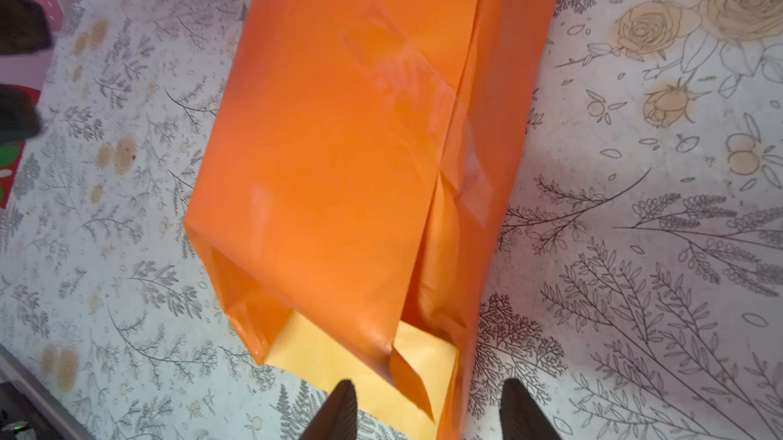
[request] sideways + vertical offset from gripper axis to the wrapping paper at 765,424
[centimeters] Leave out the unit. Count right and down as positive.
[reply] (+13.2, +4.0)
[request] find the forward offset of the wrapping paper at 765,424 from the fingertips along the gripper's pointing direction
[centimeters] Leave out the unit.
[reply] 2.0
